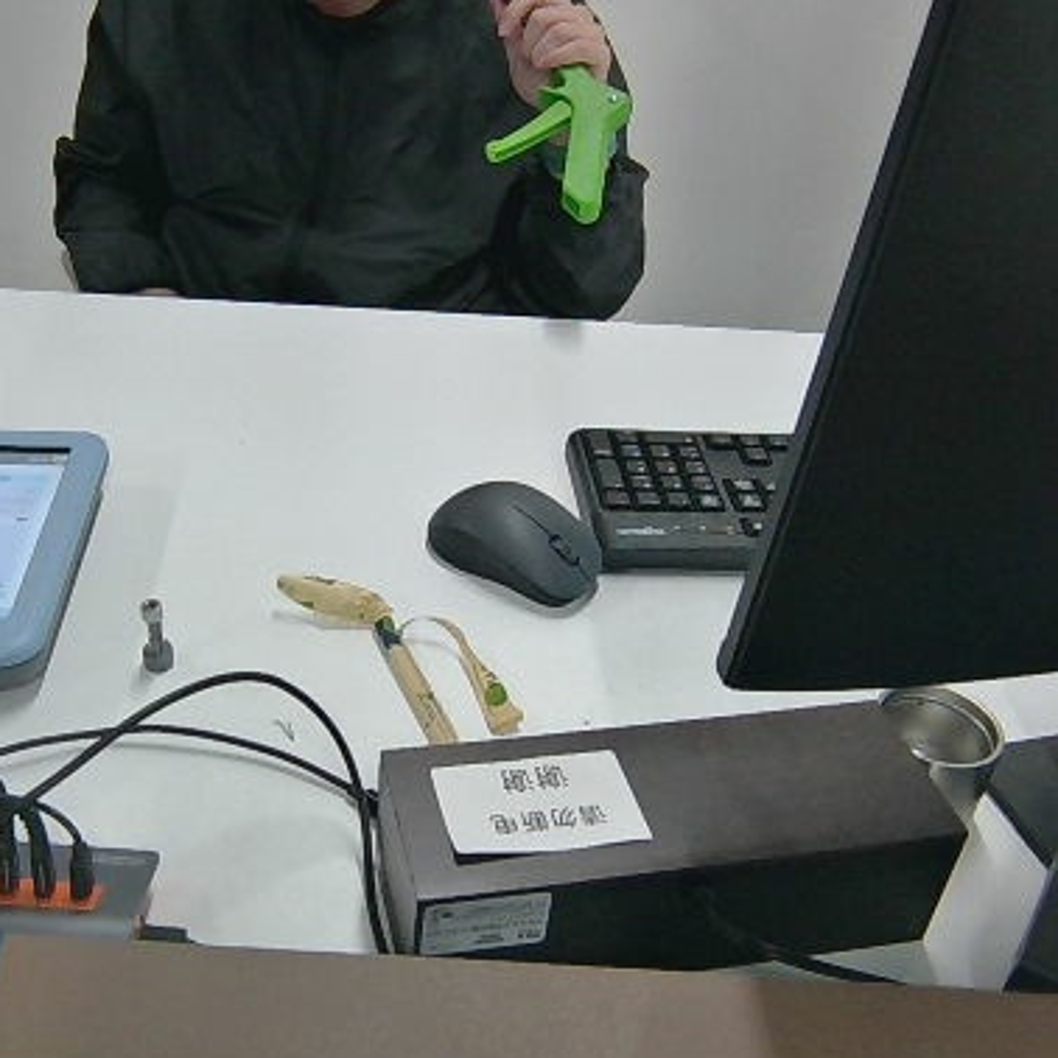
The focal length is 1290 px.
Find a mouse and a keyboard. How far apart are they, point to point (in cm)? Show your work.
Mouse: pixel (513, 535), depth ≈ 73.9 cm
Keyboard: pixel (667, 499), depth ≈ 79.3 cm
Difference across the image ≈ 10.2 cm
Depth difference = 79.3 − 73.9 = 5.4 cm
Total distance = √(difference across the image² + depth difference²) = √(10.2² + 5.4²) = 11.5 cm
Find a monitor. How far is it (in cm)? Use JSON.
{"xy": [1037, 485], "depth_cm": 43.0}
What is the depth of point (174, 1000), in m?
0.400
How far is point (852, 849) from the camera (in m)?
0.509
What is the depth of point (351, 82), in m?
1.217
